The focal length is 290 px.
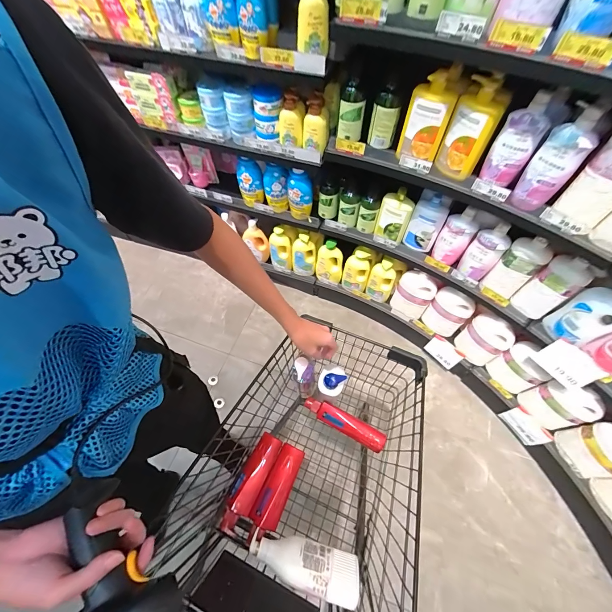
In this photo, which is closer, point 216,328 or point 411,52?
point 411,52

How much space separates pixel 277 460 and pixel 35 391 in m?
0.657

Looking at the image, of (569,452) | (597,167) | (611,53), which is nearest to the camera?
(611,53)

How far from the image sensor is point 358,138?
87.5 centimetres

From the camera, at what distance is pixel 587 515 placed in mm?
1031

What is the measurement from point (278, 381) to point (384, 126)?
77.7 centimetres

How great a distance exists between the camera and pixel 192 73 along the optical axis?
3.298 ft

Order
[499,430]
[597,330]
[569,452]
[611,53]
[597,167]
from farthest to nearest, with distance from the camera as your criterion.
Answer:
[499,430]
[569,452]
[597,330]
[597,167]
[611,53]

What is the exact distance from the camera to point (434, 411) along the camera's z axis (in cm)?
127.7

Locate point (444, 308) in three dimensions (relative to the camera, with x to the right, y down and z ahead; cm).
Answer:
(58.0, 1.0, 119.9)

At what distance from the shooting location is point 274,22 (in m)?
0.765

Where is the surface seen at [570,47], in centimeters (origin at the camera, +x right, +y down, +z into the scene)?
(49.9, -48.8, 54.2)

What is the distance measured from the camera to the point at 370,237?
1143 mm

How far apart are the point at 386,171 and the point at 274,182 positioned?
445 millimetres

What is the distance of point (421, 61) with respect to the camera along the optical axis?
0.664 m

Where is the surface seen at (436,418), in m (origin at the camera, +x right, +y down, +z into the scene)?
(0.572, 0.495, 1.260)

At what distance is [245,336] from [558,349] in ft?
4.117

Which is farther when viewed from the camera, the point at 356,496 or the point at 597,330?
the point at 597,330

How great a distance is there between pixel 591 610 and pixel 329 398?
3.760ft

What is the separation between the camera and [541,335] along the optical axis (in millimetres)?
929

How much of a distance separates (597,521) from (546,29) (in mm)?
1479

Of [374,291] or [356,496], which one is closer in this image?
[356,496]

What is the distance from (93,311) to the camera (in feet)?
0.776
